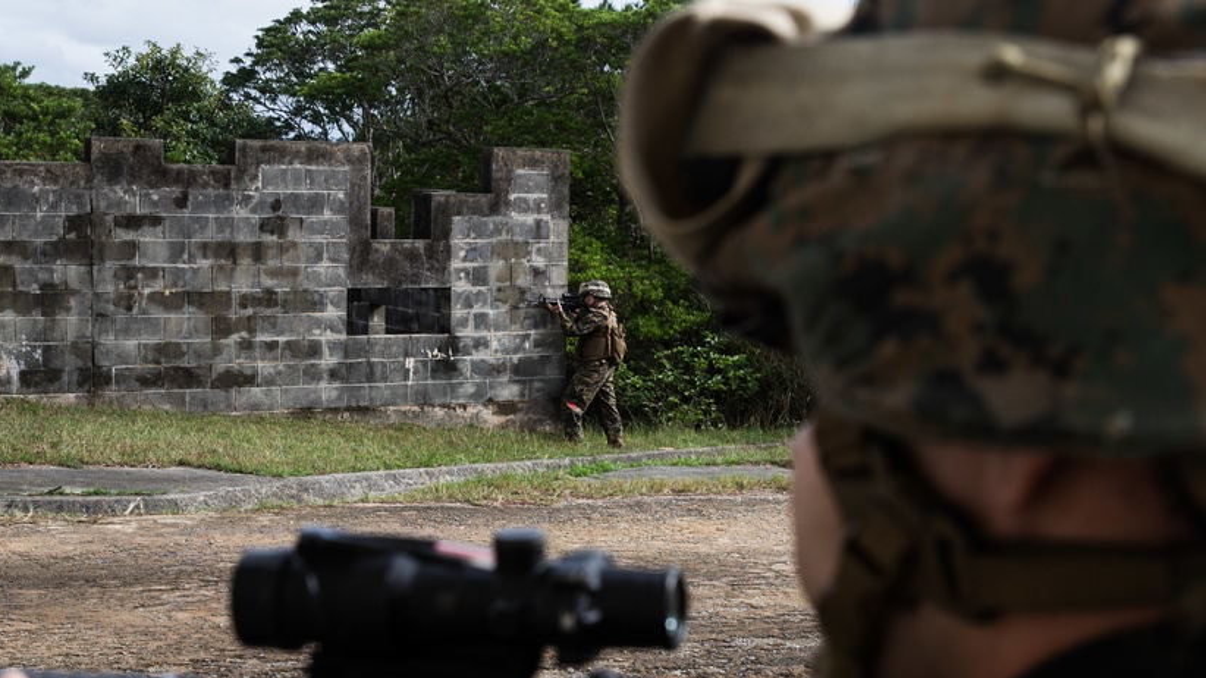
Q1. length the rifle scope please
[inches]
A1. 5.8 inches.

